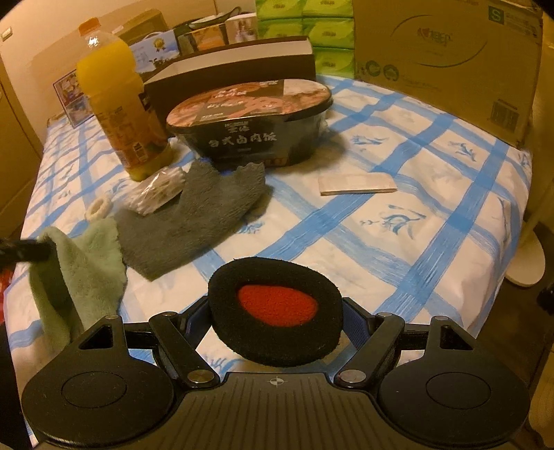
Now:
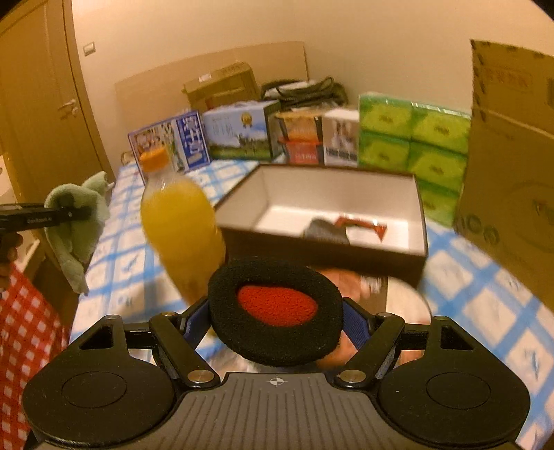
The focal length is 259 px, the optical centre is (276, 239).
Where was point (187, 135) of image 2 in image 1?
hidden
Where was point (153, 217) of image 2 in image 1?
[86, 64]
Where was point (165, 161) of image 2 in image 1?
[97, 24]
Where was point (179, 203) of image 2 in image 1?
[106, 47]
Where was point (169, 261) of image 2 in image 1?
[98, 97]
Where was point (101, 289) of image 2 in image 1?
[42, 201]
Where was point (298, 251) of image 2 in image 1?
[204, 80]
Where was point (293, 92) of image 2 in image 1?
[202, 23]
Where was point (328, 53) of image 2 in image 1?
out of view
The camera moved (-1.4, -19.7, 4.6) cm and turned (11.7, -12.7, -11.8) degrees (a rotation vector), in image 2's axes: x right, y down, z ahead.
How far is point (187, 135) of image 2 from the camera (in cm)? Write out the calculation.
Match in image 1: hidden, so can't triangulate
Estimated depth: about 87.1 cm
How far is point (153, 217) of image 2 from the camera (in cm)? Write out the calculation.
Match in image 1: (86, 64)
Lens distortion: too large to triangulate
Estimated depth: about 25.7 cm
